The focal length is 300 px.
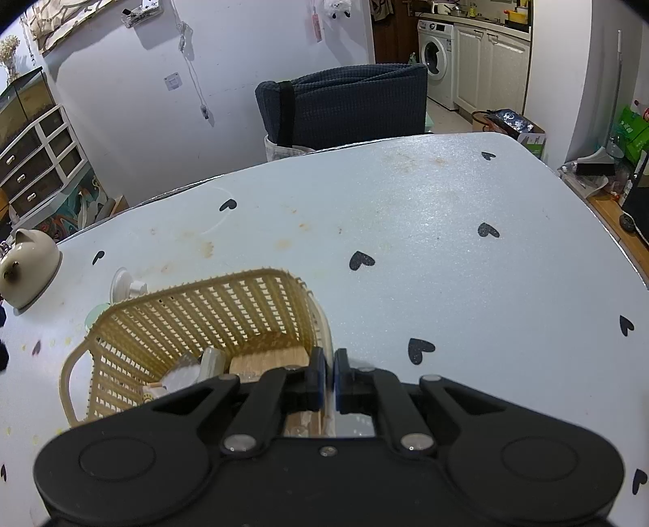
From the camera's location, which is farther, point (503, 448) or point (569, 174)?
point (569, 174)

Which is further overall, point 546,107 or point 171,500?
point 546,107

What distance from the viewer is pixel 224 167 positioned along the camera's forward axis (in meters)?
1.060

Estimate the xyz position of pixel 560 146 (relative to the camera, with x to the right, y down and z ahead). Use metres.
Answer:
(1.230, -0.722, 1.145)

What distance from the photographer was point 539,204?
1.113 feet

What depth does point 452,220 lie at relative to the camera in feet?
1.116

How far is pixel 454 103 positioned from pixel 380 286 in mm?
2525

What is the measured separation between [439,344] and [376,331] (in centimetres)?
5.9

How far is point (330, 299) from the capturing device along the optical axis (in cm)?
29.5

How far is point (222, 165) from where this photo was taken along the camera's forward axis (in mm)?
1048

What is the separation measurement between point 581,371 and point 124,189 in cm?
145.1

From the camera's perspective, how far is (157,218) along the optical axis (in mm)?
437

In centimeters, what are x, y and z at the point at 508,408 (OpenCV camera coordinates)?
(4.6, 3.3, 6.3)

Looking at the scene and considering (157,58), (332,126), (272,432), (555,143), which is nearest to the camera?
(272,432)

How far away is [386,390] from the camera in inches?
3.10

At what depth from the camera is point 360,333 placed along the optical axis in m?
0.268

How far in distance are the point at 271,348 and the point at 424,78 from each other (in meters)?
0.625

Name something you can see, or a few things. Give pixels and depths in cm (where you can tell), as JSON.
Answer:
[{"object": "tan woven plastic basket", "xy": [194, 320], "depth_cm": 22.2}, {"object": "wooden block", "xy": [267, 359], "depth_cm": 23.3}, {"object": "pale green round lid", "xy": [91, 320]}, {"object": "white suction hook", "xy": [128, 285], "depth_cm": 30.6}, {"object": "cream cat-shaped dish", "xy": [27, 269]}, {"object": "dark chair", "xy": [344, 109], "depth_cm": 56.1}]
